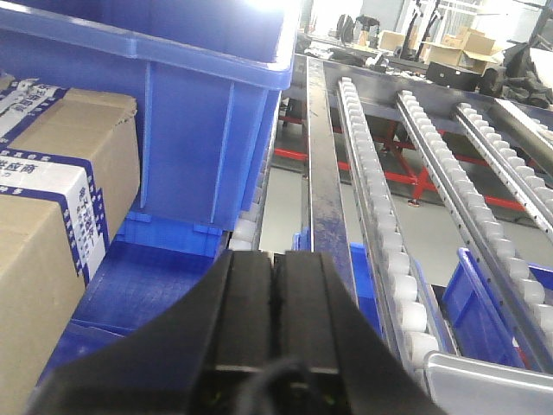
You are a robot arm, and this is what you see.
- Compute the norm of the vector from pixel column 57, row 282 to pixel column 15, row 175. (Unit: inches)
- about 2.7 inches
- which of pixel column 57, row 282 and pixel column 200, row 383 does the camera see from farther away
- pixel column 57, row 282
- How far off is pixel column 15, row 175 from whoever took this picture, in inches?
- about 10.1 inches
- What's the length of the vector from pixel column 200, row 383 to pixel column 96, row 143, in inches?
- about 10.0 inches
